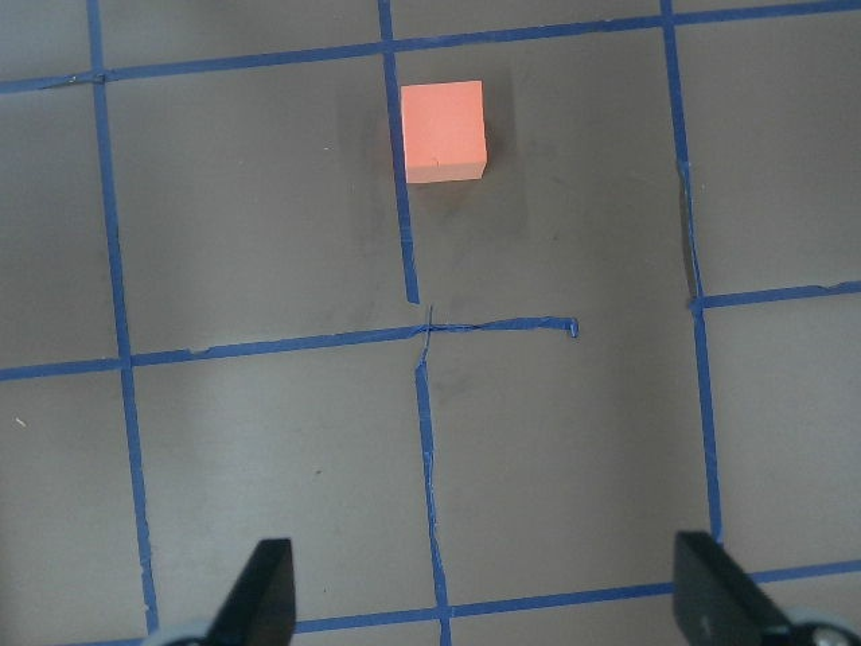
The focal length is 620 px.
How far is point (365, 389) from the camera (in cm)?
52.6
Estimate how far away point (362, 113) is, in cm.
52.3
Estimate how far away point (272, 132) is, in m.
0.522
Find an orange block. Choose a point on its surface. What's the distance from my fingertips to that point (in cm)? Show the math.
Where the fingertips would meet: at (479, 550), depth ≈ 16.0 cm
Orange block: at (444, 113), depth ≈ 46.4 cm
Ahead = object depth − fingertip depth = 46.4 − 16.0 = 30.4 cm
Right of the fingertips ≈ -0.3 cm
Down from the fingertips ≈ -21.5 cm
Straight-line distance = √(ahead² + right² + down²) = √(30.4² + (-0.3)² + (-21.5)²) = 37.2 cm
